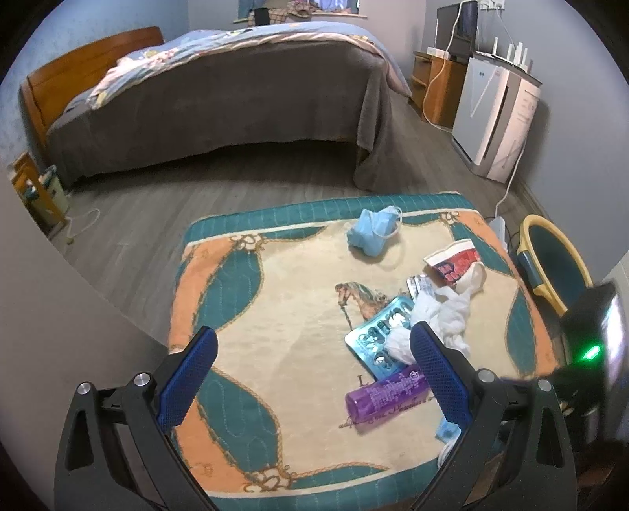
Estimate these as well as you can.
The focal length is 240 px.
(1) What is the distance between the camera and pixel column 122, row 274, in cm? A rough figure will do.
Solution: approximately 58 centimeters
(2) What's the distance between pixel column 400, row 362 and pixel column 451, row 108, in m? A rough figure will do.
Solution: approximately 1.71 meters
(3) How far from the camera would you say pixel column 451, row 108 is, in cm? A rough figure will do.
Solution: approximately 121 centimeters
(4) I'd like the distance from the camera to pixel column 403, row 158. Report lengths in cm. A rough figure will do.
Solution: approximately 96 centimeters
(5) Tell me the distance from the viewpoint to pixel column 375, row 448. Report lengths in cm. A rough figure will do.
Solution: approximately 18 centimeters
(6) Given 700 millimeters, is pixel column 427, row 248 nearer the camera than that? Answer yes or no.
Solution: yes
